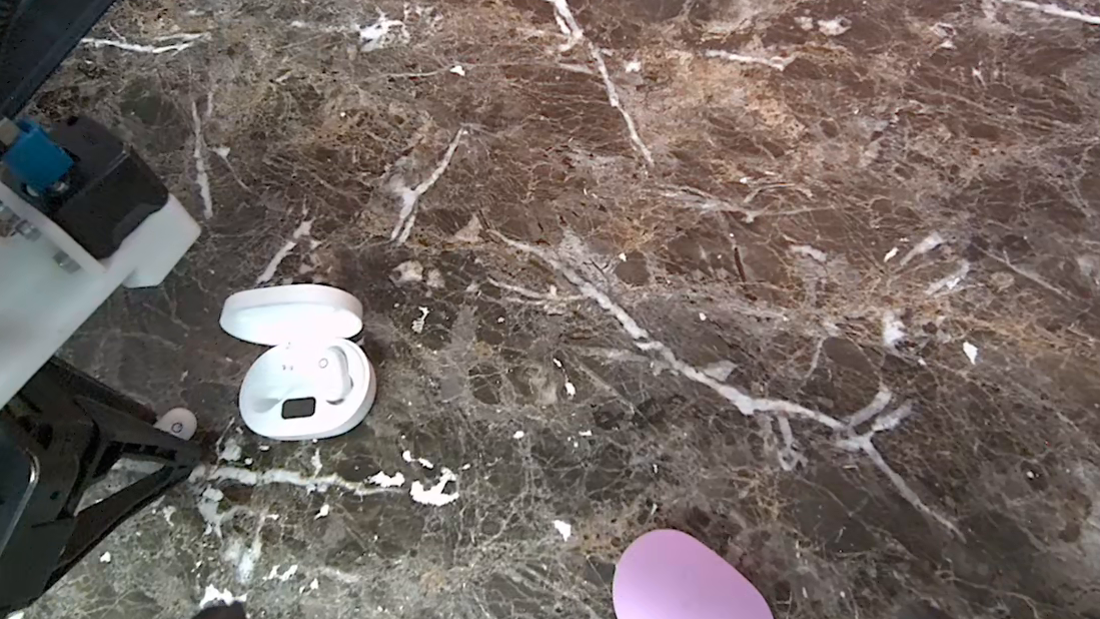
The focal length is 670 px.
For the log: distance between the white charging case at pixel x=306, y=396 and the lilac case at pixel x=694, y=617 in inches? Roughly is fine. About 7 in.
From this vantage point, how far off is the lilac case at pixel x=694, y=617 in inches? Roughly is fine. About 9 in.
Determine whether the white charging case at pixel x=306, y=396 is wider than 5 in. No.
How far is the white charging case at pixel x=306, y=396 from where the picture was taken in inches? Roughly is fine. About 12 in.
